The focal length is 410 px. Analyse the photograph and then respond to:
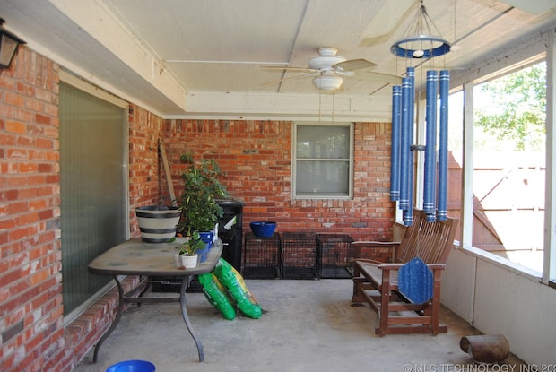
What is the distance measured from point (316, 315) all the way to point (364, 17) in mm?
2716

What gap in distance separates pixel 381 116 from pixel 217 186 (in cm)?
261

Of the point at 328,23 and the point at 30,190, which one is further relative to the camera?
the point at 328,23

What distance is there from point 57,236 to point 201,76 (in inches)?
96.1

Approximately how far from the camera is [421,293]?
350 centimetres

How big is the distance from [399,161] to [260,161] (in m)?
3.49

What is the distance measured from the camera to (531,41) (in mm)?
3097

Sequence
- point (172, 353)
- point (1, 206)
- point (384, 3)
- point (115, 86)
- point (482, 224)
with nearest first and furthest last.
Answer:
point (1, 206)
point (384, 3)
point (172, 353)
point (115, 86)
point (482, 224)

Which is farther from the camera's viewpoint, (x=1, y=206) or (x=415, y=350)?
(x=415, y=350)

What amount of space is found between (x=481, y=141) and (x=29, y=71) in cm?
770

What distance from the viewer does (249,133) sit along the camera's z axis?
18.8ft

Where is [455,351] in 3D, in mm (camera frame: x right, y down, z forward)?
(1403, 1314, 3224)

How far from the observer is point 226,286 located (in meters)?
3.81

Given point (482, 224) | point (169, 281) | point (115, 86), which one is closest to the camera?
point (115, 86)

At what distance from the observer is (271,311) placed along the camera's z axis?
161 inches

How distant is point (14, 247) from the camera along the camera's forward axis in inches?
86.5

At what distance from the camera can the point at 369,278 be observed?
12.5ft

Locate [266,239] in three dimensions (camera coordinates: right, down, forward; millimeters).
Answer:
(-148, 714, 5423)

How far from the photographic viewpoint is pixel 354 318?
3922mm

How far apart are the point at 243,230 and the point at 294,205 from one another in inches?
31.6

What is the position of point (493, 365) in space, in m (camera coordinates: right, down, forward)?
(1.57, 1.31, 2.97)

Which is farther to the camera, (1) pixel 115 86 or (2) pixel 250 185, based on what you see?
(2) pixel 250 185

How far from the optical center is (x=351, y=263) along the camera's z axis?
5718 millimetres
